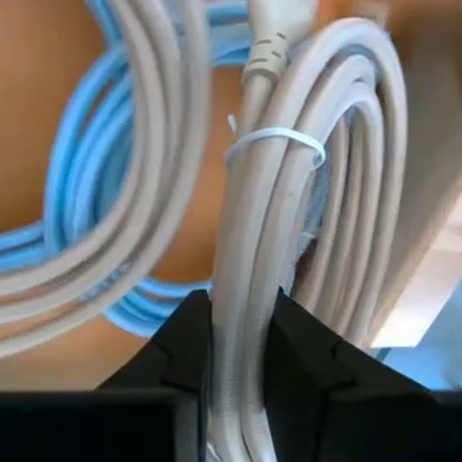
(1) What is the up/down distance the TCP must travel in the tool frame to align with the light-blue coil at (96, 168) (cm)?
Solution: 2.7 up
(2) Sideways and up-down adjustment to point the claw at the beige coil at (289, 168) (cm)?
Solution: 1.1 right / 3.8 up
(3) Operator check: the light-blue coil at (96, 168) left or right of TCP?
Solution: left
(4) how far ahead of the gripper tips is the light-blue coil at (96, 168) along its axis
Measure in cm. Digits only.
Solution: 4.3
